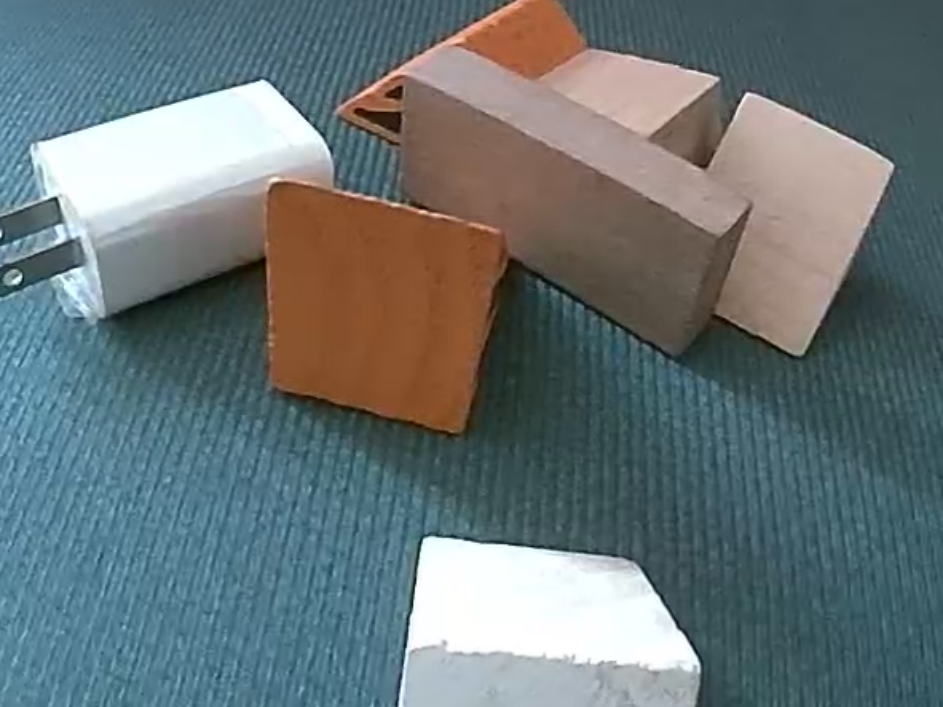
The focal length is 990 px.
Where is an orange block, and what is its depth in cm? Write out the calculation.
Location: (385, 323)
Opposite edges: (265, 280), (489, 334)
Span in pixels = √((489 - 265)² + (334 - 280)²) = 230 px
Physical span ≈ 3.1 cm
Distance from the camera = focal length · physical span / span in pixels = 990 · 3.1 / 230 = 13.3 cm
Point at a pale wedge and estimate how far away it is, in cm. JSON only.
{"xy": [801, 243], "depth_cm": 15.2}
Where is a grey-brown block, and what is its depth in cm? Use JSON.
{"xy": [570, 211], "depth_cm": 14.9}
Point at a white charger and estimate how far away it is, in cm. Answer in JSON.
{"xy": [179, 195], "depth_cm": 14.5}
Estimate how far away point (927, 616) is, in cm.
12.6
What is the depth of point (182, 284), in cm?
15.7
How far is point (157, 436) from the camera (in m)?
0.146
